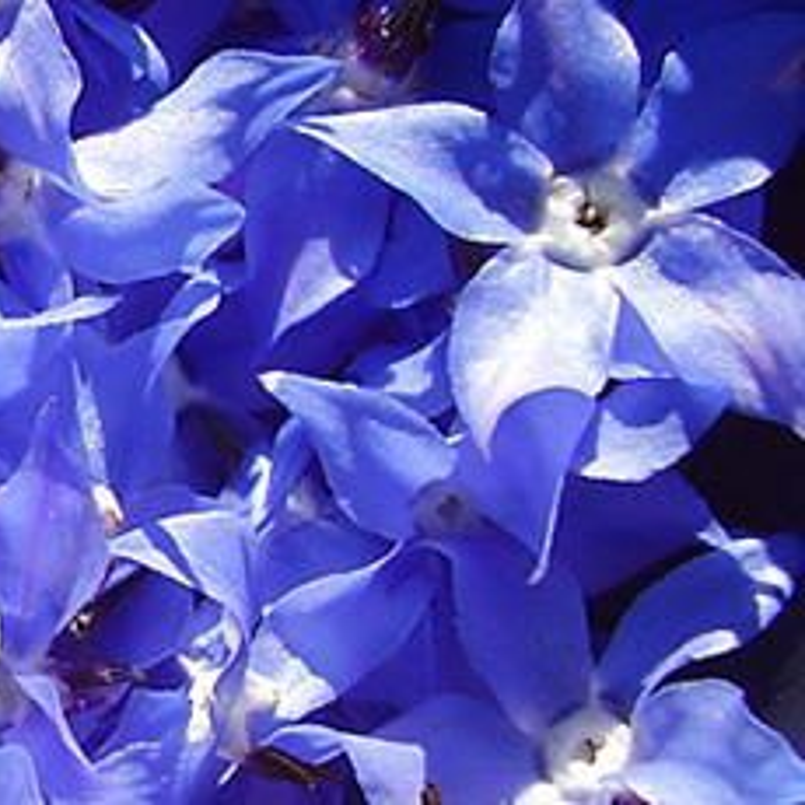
Q: Depth estimate for the deep blue petal at (446, 166), please. (in cm)
A: 23.1 cm.
Q: The point at (432, 498) from the deep blue petal at (446, 166), distance? (in cm)
A: 1.6 cm.
Q: Please tell me the depth of the point at (50, 516) as seen from the camera. (in cm)
A: 22.6 cm.
Q: From where this photo was taken, how far away is the point at (173, 61)? (in cm)
A: 23.8 cm.
Q: Give the depth of the point at (432, 498) relative to the camera. (in cm)
A: 23.1 cm.
Q: i need the depth for the point at (36, 687)
(in cm)
A: 22.8 cm.
